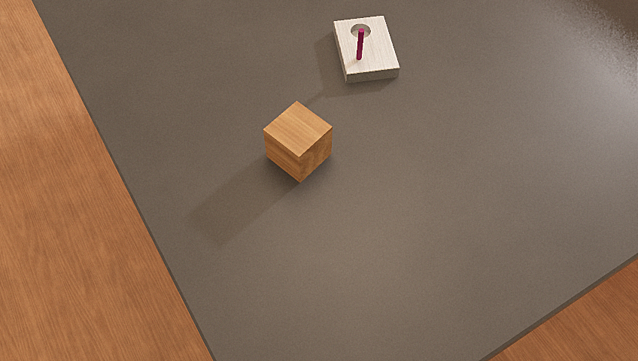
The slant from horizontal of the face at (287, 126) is 0°.
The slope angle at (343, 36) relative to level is 0°.
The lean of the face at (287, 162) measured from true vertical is 0°.
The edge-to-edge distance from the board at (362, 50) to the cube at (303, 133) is 63mm.
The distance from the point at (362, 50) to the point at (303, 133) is 108mm.
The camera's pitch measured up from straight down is 31°.
